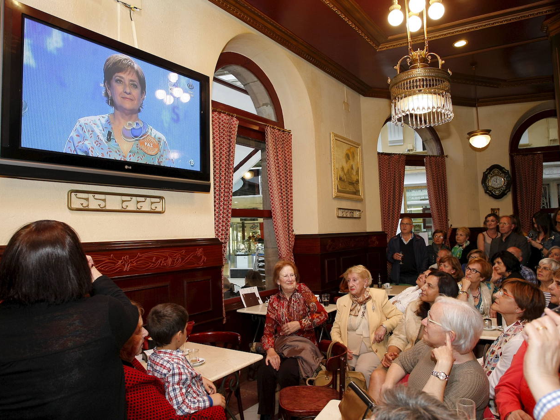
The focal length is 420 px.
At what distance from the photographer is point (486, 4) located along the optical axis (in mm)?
5127

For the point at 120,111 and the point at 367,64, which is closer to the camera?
the point at 120,111

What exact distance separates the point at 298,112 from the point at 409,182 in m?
4.03

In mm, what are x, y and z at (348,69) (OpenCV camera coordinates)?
(1122, -2290, 6838)

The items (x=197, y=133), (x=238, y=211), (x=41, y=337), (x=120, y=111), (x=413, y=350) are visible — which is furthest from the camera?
(x=238, y=211)

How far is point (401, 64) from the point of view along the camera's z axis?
6.84 m

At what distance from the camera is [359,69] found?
269 inches

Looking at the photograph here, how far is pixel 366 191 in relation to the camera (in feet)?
25.2

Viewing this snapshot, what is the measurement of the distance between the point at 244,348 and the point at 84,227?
2.64 m

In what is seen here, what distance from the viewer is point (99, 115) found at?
3252 mm

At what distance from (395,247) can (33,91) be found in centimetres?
563

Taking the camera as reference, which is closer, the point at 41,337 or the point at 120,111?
the point at 41,337

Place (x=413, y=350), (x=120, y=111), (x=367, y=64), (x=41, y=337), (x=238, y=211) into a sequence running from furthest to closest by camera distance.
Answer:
(x=367, y=64), (x=238, y=211), (x=120, y=111), (x=413, y=350), (x=41, y=337)

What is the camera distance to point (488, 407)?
2.30 metres

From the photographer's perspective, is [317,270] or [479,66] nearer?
[317,270]

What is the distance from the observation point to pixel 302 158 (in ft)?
20.2

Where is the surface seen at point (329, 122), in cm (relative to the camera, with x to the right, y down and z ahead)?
(77, -137, 657)

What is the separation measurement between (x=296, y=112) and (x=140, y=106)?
2.98m

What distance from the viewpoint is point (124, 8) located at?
3.61 metres

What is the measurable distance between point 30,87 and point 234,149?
7.91 feet

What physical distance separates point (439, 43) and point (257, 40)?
2.81 m

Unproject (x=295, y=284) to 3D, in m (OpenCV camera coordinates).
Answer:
(0.14, 0.68, 3.80)

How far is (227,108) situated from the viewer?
201 inches
